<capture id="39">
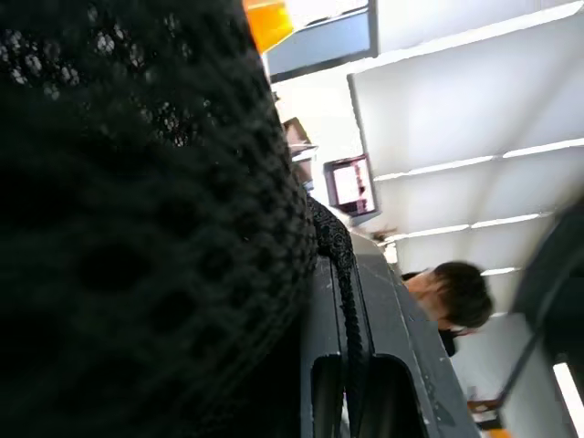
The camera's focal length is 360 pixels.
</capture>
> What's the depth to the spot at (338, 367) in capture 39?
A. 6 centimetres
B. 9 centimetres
A.
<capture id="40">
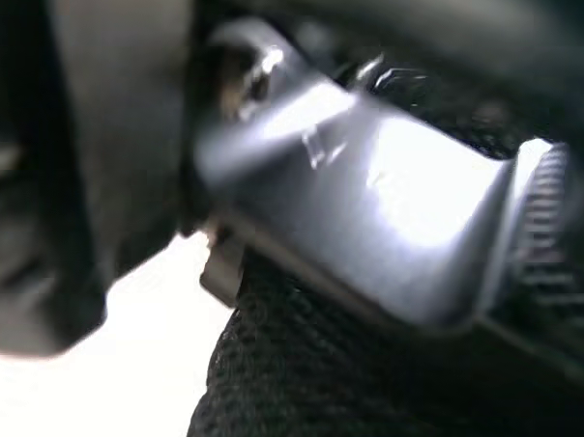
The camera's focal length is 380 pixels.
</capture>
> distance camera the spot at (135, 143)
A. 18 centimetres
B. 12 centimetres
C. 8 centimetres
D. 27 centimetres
C.
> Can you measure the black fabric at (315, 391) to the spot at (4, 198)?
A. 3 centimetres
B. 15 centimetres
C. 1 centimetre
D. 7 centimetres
D.
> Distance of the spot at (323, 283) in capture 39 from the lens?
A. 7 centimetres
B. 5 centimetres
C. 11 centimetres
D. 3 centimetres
A.
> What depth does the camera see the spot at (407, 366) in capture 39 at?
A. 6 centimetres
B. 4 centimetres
A.
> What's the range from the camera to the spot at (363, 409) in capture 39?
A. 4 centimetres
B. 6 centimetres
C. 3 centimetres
B.
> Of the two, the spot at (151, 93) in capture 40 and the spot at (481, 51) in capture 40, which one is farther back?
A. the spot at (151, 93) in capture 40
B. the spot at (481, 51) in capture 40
A.
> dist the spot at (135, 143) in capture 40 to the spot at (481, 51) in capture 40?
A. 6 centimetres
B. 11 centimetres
A.
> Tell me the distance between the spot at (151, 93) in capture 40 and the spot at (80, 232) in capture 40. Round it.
4 centimetres
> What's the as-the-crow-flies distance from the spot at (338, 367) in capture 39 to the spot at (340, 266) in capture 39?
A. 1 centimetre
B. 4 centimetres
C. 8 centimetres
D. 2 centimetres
D.
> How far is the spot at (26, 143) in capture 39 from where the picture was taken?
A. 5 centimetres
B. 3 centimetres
A.
